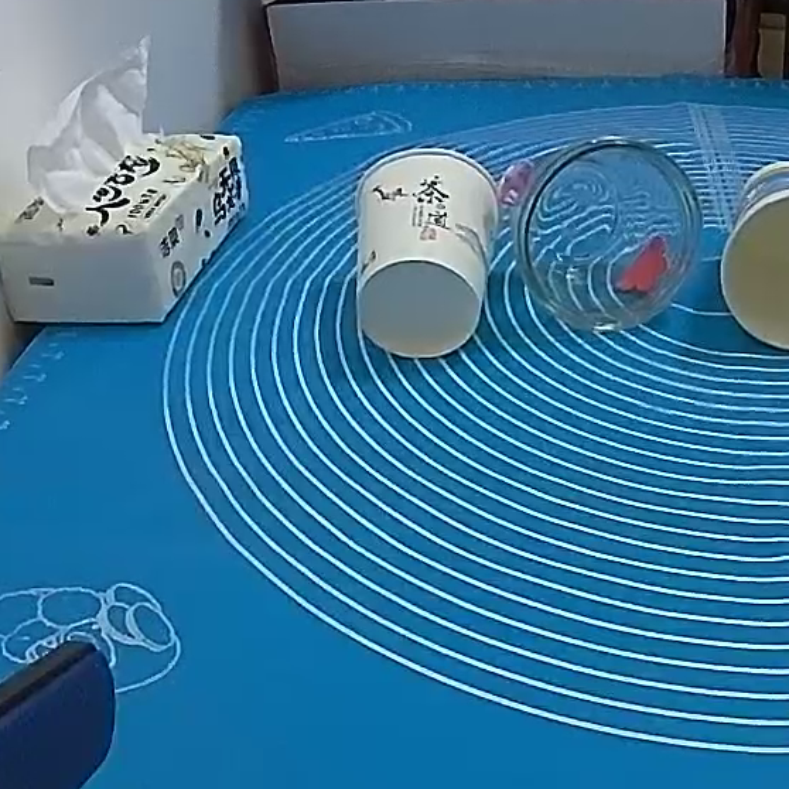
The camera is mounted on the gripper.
Can you confirm whether the cream paper cup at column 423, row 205 is wider than 4 cm? Answer in JSON. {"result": true}
Which direction, right or left, would a robot push the tissue pack to get it to the cream paper cup? Answer in JSON. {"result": "right"}
